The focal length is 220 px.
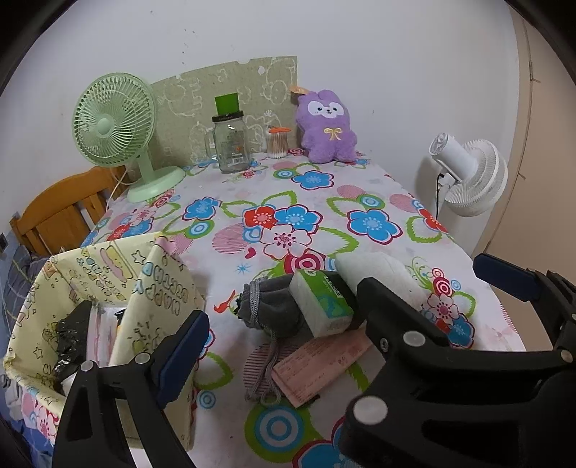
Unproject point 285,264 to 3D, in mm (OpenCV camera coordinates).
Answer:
(-6, 14, 258)

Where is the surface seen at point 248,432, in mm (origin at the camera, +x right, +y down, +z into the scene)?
(-32, 138, 125)

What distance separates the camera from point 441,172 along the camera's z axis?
1.839 ft

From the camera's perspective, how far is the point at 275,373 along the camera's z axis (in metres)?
0.158

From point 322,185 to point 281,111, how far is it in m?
0.304

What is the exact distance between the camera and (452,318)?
0.180 metres

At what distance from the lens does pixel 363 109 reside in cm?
53.9

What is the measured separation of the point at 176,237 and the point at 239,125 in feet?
0.940

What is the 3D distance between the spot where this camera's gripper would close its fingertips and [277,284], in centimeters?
6.3

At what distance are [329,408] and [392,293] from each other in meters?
0.118

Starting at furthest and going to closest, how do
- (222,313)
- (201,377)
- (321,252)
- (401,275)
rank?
(321,252) → (222,313) → (401,275) → (201,377)

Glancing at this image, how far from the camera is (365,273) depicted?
17.4cm

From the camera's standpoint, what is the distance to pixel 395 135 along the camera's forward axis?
23.52 inches

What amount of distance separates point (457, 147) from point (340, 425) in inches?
28.10

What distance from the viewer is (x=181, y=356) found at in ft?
0.257

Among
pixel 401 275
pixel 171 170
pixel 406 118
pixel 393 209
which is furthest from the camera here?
pixel 406 118

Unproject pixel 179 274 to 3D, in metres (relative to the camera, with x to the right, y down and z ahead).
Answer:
(-0.092, 0.019, 0.166)

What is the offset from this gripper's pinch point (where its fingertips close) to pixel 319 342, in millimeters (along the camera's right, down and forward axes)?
(25, 41, 43)

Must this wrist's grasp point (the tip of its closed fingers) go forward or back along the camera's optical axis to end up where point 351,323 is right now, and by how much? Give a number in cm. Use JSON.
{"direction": "forward", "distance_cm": 3.2}

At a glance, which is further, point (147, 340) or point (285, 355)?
point (285, 355)

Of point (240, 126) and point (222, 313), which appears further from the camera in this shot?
point (240, 126)

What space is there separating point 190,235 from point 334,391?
0.283m

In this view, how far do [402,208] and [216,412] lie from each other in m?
0.377

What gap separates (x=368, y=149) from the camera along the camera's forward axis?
0.628 metres

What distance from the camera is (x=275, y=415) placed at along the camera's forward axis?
5.39 inches

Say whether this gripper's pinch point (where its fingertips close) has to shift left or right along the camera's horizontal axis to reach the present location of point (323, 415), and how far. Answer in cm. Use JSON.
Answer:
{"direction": "right", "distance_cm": 2.5}

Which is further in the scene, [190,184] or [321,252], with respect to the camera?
[190,184]
